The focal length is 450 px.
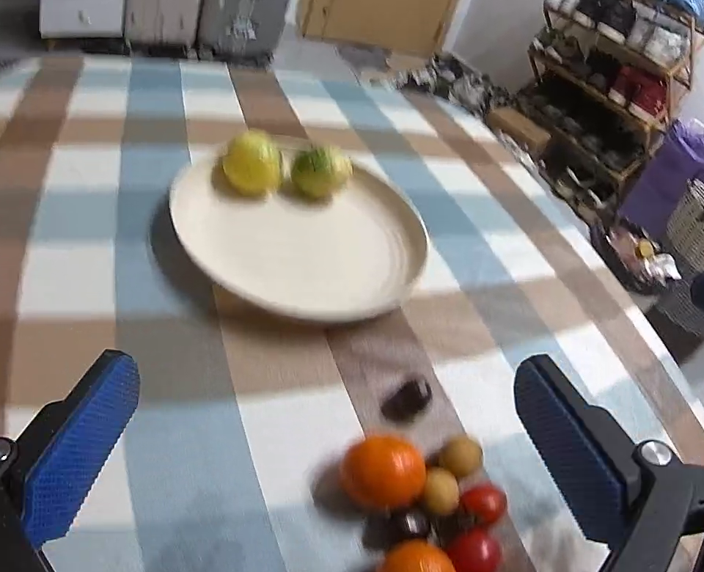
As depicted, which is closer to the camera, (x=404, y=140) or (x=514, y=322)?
(x=514, y=322)

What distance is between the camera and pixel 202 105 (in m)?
0.460

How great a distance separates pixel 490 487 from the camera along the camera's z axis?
8.86 inches

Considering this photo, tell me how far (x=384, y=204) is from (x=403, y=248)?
5.2cm

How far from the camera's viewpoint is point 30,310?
0.759ft

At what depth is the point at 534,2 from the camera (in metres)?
1.865

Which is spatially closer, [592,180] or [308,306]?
[308,306]

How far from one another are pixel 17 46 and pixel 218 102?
164.9 cm

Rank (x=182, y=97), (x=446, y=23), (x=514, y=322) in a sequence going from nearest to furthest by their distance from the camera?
(x=514, y=322), (x=182, y=97), (x=446, y=23)

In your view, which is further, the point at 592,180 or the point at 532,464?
the point at 592,180

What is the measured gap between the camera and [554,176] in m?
1.686

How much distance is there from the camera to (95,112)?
1.292 feet

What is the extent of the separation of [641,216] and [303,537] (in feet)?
5.084

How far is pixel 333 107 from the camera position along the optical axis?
546mm

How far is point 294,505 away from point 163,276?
17.2 cm

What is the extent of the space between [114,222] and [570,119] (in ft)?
5.766

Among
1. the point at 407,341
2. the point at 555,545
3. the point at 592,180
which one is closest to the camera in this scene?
the point at 555,545

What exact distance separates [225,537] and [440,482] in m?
0.112

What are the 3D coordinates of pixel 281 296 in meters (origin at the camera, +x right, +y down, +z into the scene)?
(-0.048, 0.007, 0.304)

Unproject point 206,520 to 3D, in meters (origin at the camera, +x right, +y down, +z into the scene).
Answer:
(-0.069, 0.118, 0.194)

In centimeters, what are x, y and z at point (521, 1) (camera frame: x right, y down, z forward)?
(94.0, -147.2, 193.6)

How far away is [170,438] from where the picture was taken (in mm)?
217

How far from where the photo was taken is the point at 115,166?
34.7cm
